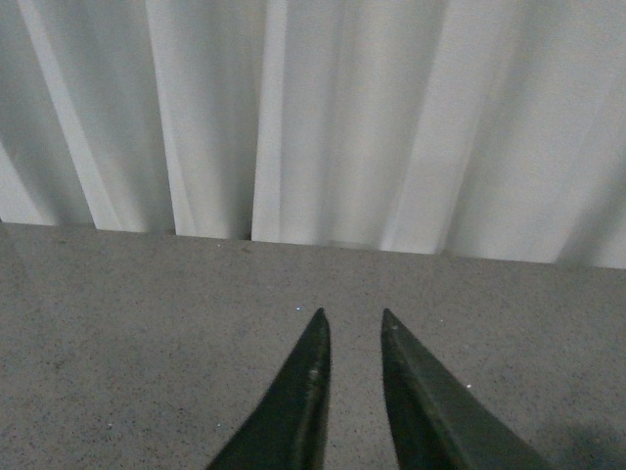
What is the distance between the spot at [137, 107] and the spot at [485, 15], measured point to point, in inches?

17.3 in

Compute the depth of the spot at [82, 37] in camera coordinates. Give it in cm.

45.8 cm

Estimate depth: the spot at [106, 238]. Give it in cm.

62.4 cm

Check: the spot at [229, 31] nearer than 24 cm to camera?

No

